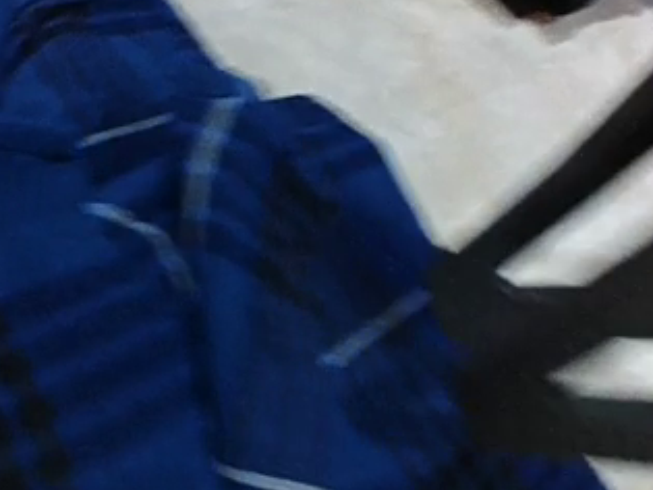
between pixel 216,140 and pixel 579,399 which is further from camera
pixel 216,140
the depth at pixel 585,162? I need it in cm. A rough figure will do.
13 cm
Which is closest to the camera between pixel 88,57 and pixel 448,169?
pixel 88,57
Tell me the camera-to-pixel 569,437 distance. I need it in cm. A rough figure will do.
10 cm
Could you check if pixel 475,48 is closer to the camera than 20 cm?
no
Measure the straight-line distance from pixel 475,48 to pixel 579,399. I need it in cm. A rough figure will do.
30 cm
